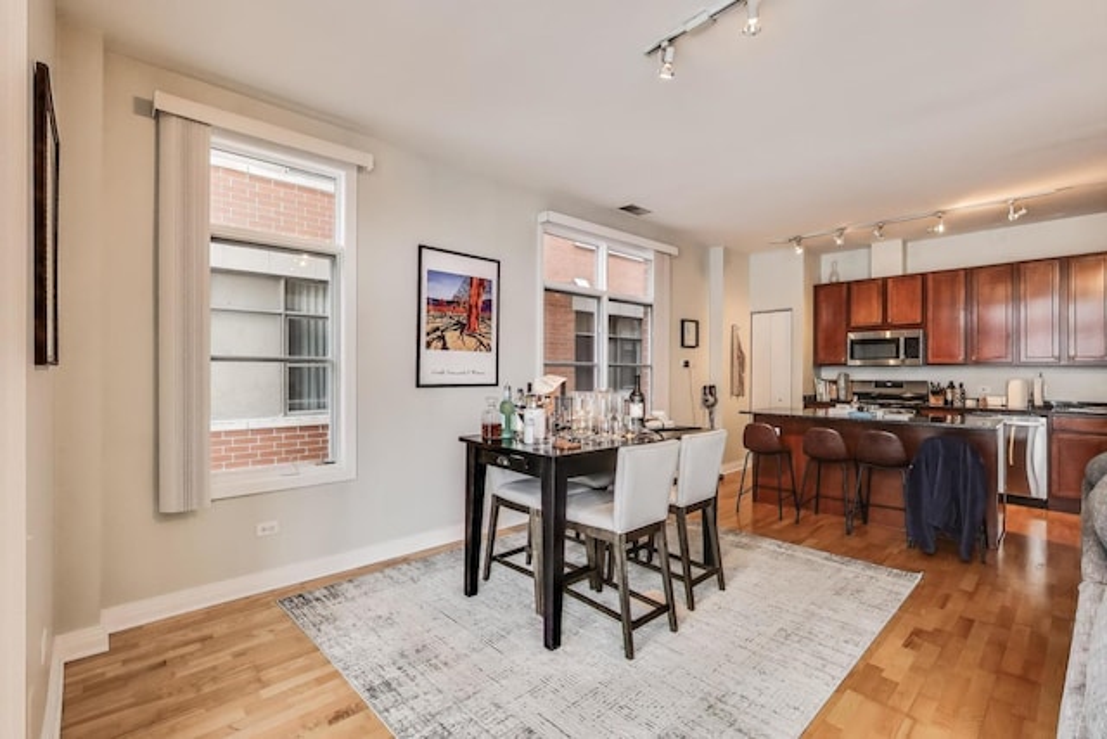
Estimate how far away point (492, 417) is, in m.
3.029
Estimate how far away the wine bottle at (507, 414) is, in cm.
303.9
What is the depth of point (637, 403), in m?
3.443
